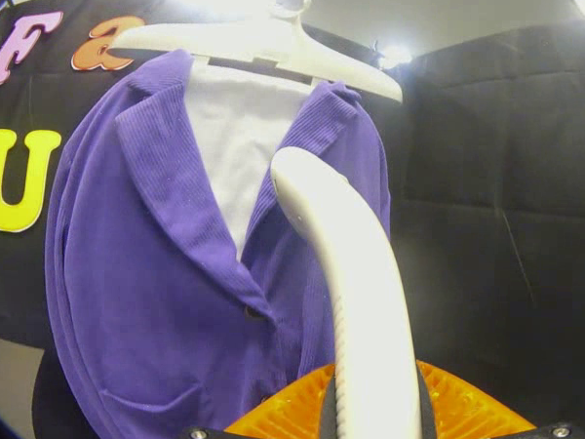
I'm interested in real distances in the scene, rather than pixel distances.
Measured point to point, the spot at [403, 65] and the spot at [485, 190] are 66.8 cm apart.
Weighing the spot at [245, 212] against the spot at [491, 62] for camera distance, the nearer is the spot at [245, 212].
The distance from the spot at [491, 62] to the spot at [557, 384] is 90.9 cm.
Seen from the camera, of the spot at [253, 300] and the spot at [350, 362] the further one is the spot at [253, 300].
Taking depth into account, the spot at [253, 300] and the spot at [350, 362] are 18.2 cm apart.
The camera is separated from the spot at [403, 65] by 98.1 cm.
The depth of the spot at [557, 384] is 39.1 cm.
